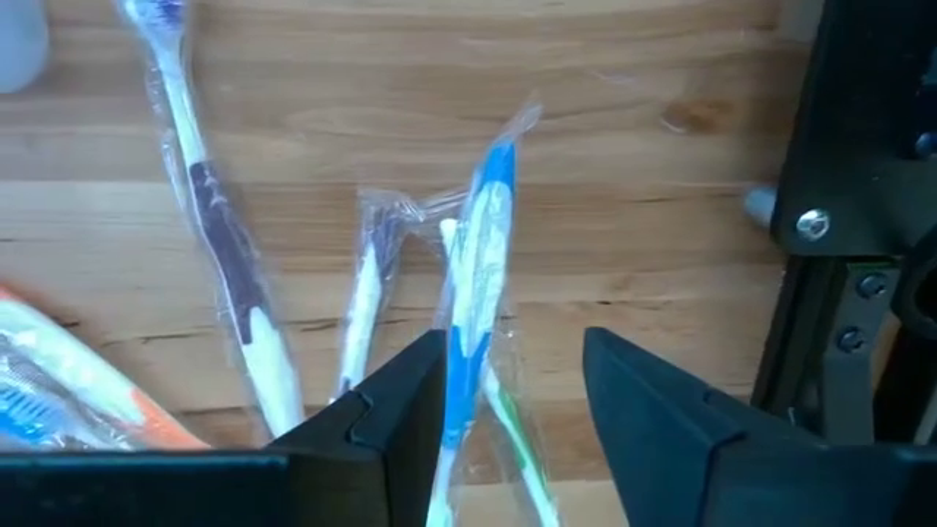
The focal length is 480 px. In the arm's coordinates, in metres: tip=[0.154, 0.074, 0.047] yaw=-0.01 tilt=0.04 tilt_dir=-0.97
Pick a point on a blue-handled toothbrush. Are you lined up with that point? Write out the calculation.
Blue-handled toothbrush: pixel (476, 278)
Where the gripper would land: (507, 263)
Offset right in the picture ≈ -0.011 m
Offset up in the picture ≈ -0.005 m
Picture right, in the arm's axes = (cos(yaw), sin(yaw)) = (cos(-0.01), sin(-0.01)) = (1.000, -0.010)
Picture up, in the arm's axes = (-sin(yaw), cos(yaw)) = (0.010, 1.000)
Move = offset right * picture right + offset up * picture up = -0.011 * (1.000, -0.010) + (-0.005) * (0.010, 1.000) = (-0.011, -0.005) m
Goal = tip + move = (0.154, 0.074) + (-0.011, -0.005) = (0.143, 0.069) m
Distance to move = sqrt((-0.011)^2 + (-0.005)^2) = 0.012 m
Lined up (within 0.02 m)? 0.012 < 0.02, so yes
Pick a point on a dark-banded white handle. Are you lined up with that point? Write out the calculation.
Dark-banded white handle: pixel (221, 249)
Where the gripper would land: (507, 263)
Offset right in the picture ≈ -0.098 m
Offset up in the picture ≈ 0.001 m
Picture right, in the arm's axes = (cos(yaw), sin(yaw)) = (cos(-0.01), sin(-0.01)) = (1.000, -0.010)
Picture up, in the arm's axes = (-sin(yaw), cos(yaw)) = (0.010, 1.000)
Move = offset right * picture right + offset up * picture up = -0.098 * (1.000, -0.010) + 0.001 * (0.010, 1.000) = (-0.098, 0.002) m
Goal = tip + move = (0.154, 0.074) + (-0.098, 0.002) = (0.056, 0.076) m
Distance to move = sqrt((-0.098)^2 + 0.002^2) = 0.098 m
Lined up (within 0.02 m)? 0.098 >= 0.02, so no
